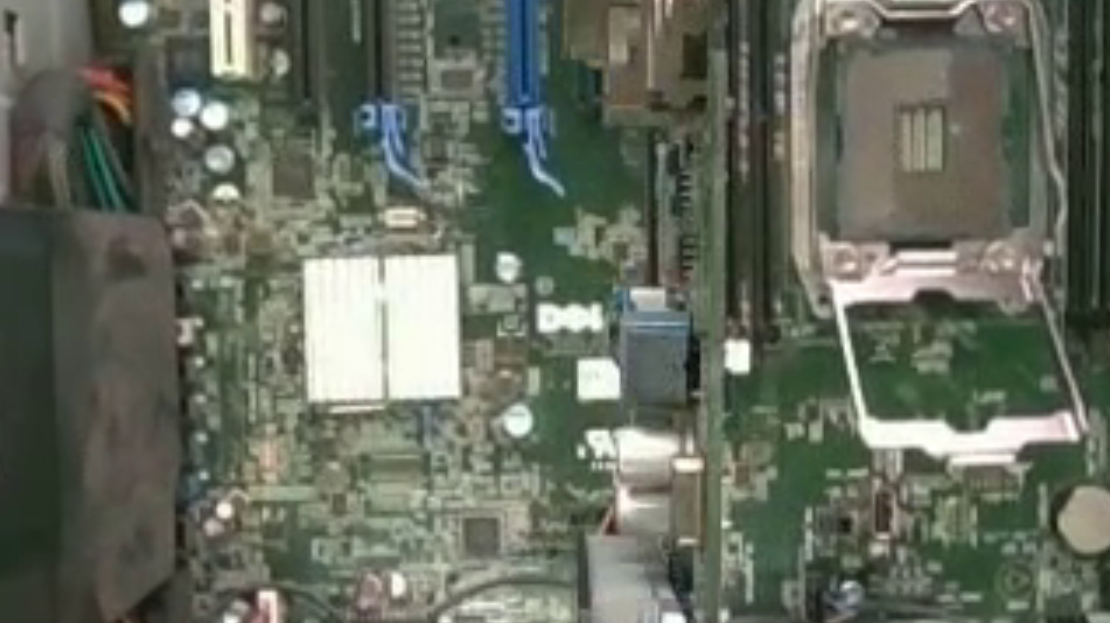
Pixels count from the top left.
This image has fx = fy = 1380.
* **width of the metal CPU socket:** 5.5 cm
